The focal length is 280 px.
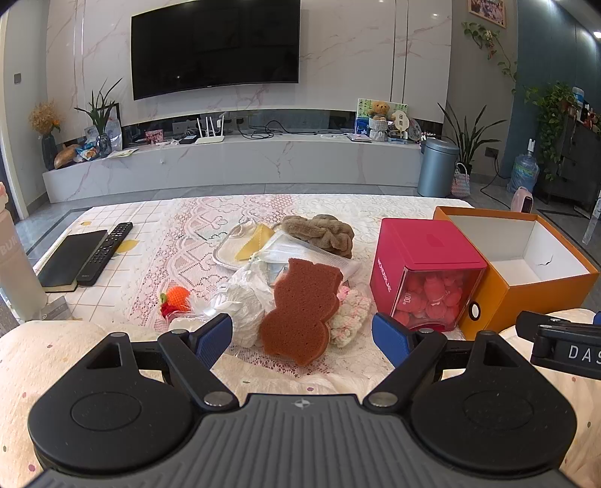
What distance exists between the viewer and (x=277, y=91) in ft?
5.637

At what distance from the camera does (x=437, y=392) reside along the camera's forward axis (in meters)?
0.058

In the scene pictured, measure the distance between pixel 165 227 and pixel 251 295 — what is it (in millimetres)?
361

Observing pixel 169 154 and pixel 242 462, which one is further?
pixel 169 154

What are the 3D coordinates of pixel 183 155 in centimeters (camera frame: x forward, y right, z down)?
(168.2, -79.3, -63.0)

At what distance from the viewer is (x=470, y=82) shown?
5.431 feet

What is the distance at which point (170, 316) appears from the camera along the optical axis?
0.343m

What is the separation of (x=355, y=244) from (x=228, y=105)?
5.576ft

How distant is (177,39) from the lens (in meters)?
1.334

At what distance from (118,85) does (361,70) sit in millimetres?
1816

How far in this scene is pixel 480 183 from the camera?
2.133 m

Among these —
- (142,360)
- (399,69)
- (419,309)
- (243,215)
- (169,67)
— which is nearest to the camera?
(142,360)

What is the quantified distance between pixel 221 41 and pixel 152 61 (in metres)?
0.508

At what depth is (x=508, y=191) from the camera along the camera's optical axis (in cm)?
205.3

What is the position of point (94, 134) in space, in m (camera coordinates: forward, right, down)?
(1.618, -1.642, -0.913)

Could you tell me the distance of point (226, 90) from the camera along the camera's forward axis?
66.20 inches

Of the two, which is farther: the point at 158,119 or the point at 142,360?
the point at 158,119

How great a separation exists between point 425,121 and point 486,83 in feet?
2.396

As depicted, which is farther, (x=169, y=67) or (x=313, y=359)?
(x=169, y=67)

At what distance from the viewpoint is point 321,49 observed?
155.2 cm

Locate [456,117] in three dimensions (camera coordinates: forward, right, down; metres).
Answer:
(1.831, 1.244, -1.074)

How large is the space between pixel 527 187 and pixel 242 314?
8.987 feet

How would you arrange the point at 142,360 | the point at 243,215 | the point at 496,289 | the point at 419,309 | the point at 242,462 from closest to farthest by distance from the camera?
the point at 242,462
the point at 142,360
the point at 496,289
the point at 419,309
the point at 243,215
